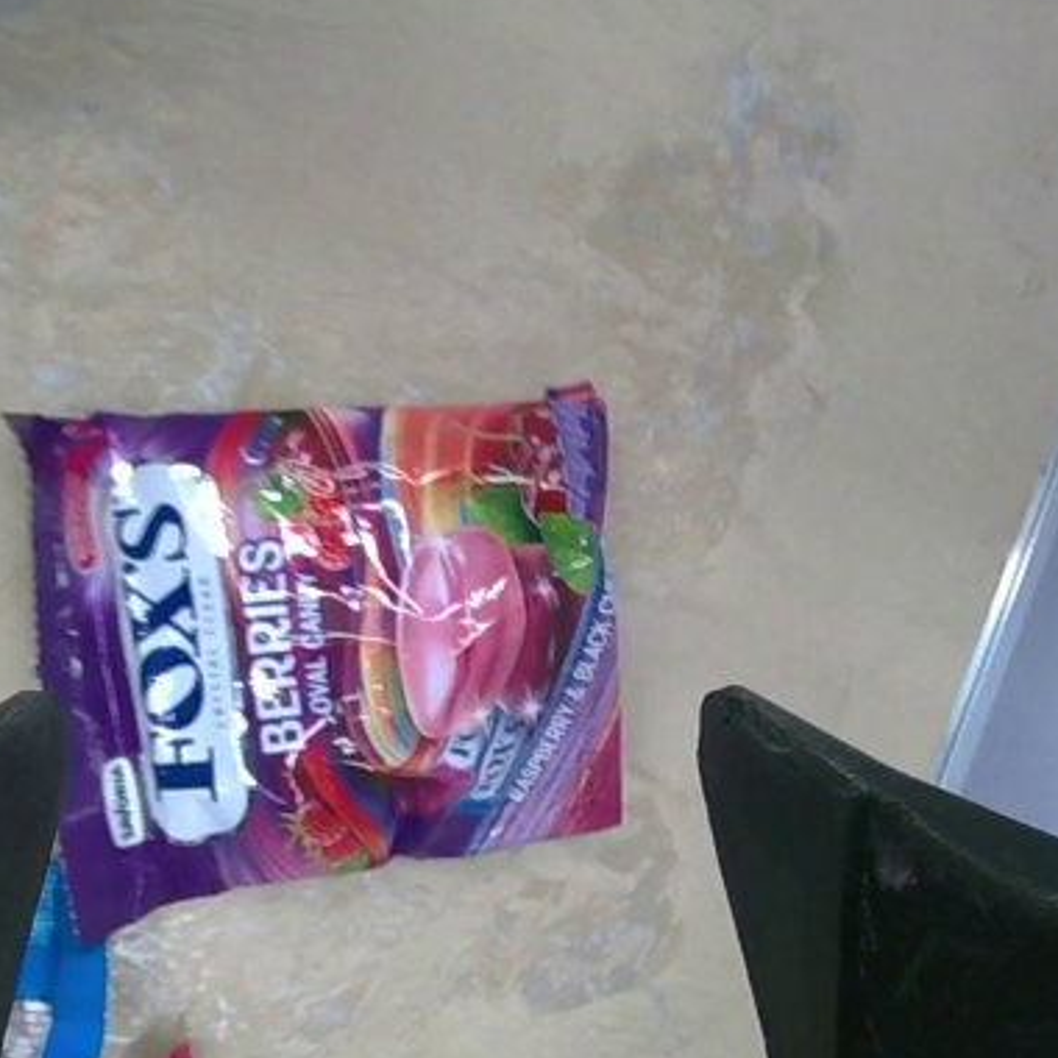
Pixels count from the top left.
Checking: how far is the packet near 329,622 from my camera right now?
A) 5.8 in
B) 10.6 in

B

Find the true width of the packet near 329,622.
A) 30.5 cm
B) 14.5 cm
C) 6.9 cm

B

